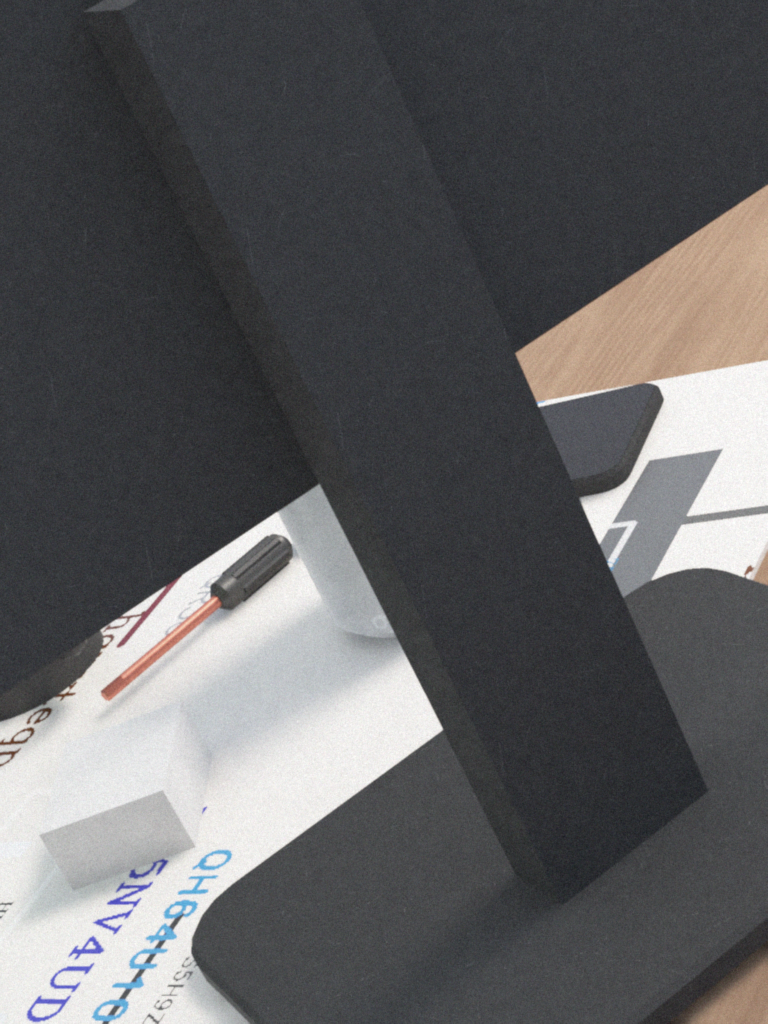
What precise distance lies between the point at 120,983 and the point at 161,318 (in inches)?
9.53

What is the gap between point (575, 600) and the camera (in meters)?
0.547

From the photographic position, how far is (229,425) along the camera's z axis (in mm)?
518

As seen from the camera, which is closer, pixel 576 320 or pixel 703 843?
pixel 703 843

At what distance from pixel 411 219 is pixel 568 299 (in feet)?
0.242

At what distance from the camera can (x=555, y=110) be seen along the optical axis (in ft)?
1.790

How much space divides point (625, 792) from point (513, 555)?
8.2 cm

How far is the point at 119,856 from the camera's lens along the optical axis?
696 millimetres

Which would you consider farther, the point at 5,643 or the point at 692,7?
the point at 692,7

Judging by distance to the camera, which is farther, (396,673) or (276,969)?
(396,673)

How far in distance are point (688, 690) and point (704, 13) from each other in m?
0.205

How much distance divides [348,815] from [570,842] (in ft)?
0.358

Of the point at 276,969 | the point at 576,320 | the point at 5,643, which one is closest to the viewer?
the point at 5,643

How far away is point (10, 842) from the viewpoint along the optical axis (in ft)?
2.467

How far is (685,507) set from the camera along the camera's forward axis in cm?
75.5

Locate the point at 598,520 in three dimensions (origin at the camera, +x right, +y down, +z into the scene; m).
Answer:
(0.082, 0.003, 0.775)

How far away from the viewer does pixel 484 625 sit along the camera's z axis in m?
0.535

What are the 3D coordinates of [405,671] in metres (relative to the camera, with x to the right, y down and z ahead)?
(0.008, 0.058, 0.737)

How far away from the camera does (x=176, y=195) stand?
497 millimetres

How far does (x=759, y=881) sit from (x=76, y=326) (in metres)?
0.230

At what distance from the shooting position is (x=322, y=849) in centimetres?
64.1

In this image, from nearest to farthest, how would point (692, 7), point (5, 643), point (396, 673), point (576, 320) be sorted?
point (5, 643) < point (692, 7) < point (396, 673) < point (576, 320)

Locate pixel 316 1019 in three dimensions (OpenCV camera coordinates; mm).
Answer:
(-19, 142, 568)
